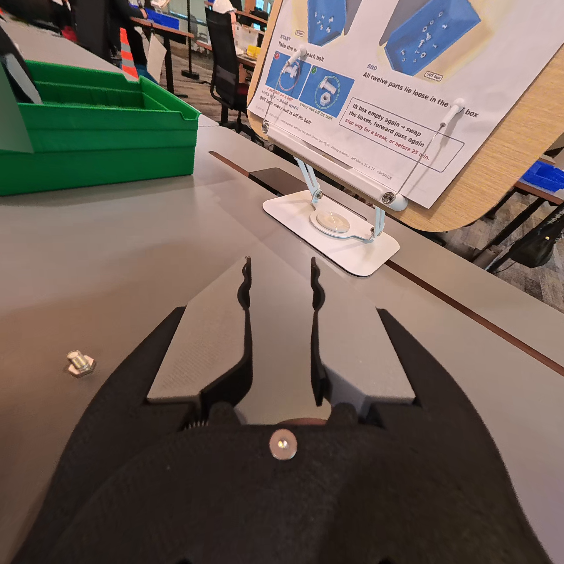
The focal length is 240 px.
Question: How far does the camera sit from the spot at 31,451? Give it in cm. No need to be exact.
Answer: ~15 centimeters

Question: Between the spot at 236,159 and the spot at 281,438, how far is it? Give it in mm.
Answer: ~600 millimeters

